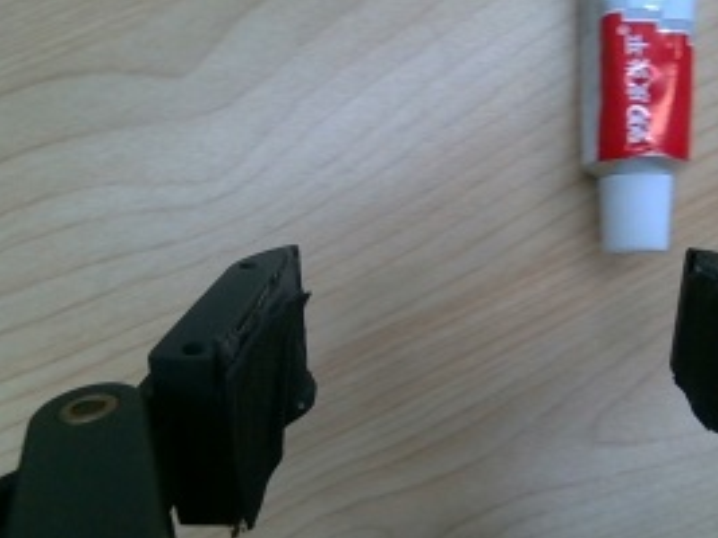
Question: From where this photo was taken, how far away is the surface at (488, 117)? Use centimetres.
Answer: 13 centimeters

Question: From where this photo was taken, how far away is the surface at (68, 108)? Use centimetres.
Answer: 14 centimeters

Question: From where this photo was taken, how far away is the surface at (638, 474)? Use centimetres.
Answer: 13 centimeters

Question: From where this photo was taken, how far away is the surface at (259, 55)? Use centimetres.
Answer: 14 centimeters

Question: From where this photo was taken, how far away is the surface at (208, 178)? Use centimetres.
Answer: 14 centimeters

